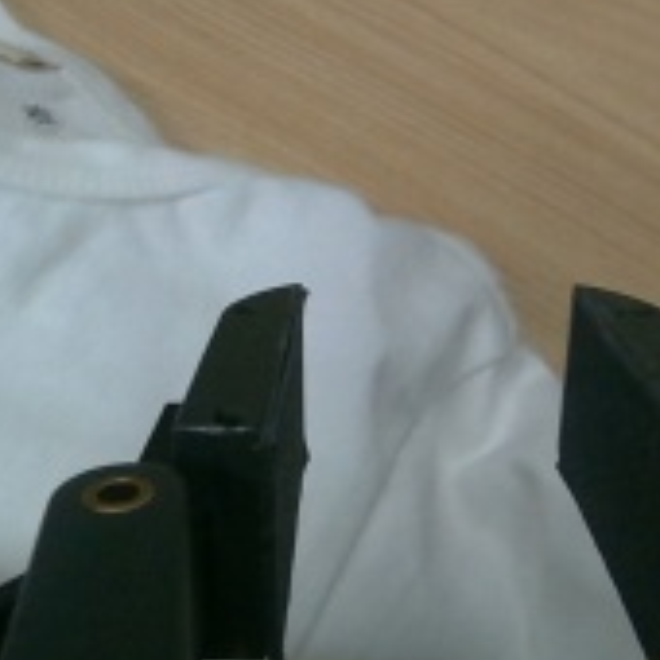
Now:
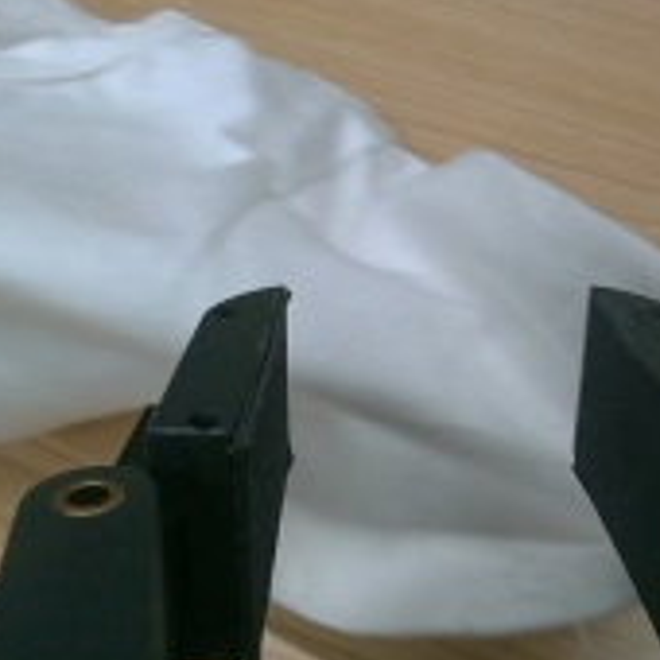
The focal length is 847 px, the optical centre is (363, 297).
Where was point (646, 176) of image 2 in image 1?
hidden
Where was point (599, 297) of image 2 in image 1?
on the gripper
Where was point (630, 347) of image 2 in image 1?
on the gripper
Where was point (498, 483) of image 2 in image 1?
out of view
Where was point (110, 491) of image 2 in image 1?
on the gripper
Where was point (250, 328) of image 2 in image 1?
on the gripper
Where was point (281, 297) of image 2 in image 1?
on the gripper
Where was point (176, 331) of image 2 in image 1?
out of view
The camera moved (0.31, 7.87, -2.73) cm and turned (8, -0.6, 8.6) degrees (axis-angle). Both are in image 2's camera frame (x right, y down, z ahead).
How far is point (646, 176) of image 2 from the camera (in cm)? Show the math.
Match in image 1: hidden, so can't triangulate
Depth by eye ≈ 19.2 cm
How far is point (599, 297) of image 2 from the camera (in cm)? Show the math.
Match in image 1: it moves with the camera, so can't triangulate
Depth by eye ≈ 9.3 cm
